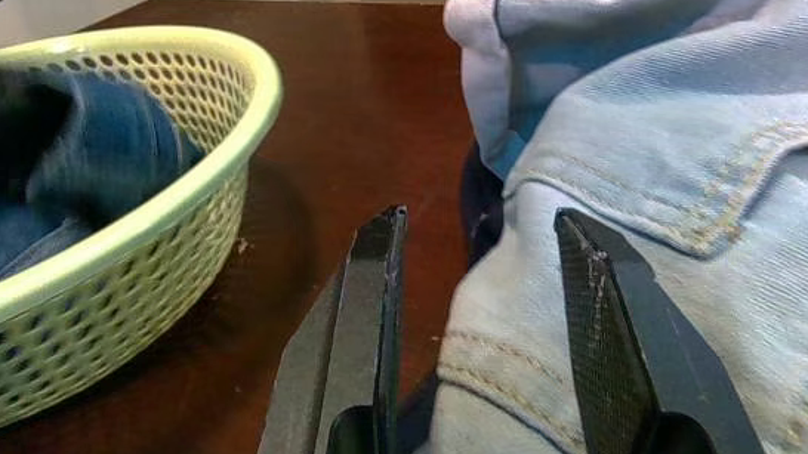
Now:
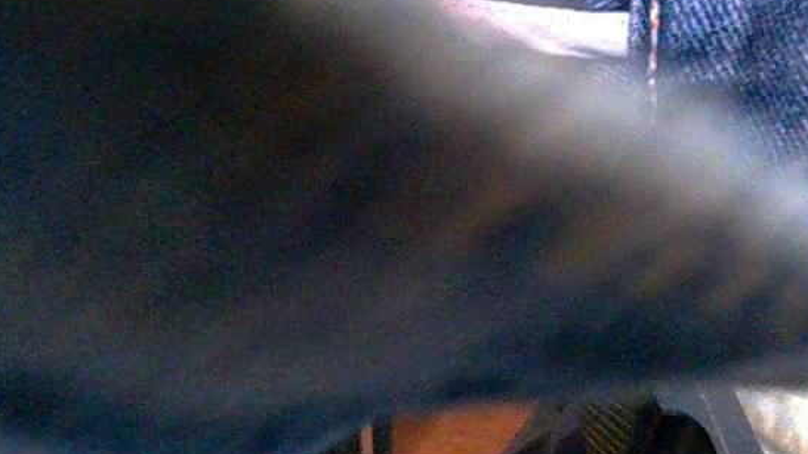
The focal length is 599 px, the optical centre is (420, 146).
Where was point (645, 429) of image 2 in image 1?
moved
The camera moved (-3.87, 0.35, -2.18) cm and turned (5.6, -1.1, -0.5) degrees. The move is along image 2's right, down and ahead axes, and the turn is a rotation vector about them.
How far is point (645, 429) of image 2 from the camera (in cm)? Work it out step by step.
Match in image 1: it moved, so can't triangulate
Estimated depth ≈ 6.9 cm
